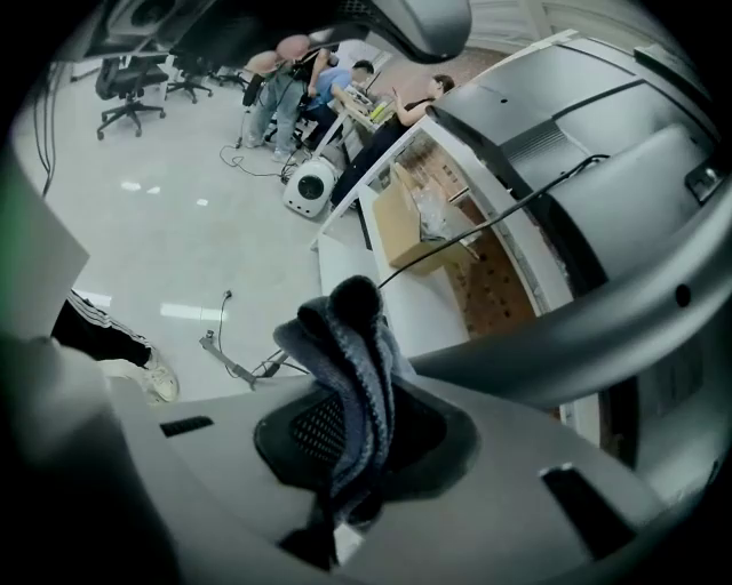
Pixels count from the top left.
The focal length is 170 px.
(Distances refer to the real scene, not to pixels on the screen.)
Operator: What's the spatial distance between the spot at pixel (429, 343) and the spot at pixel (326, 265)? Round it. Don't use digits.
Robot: twenty-nine inches
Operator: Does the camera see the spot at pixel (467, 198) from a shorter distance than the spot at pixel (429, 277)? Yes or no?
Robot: no
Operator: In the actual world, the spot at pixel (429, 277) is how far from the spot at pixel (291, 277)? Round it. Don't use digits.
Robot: thirty-two inches
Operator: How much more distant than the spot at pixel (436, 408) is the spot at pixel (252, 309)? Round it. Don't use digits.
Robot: twenty-nine inches
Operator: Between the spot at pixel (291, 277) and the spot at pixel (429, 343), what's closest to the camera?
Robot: the spot at pixel (429, 343)
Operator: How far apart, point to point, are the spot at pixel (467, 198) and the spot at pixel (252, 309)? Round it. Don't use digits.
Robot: fifty-eight inches
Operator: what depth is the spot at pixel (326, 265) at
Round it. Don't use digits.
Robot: forty inches
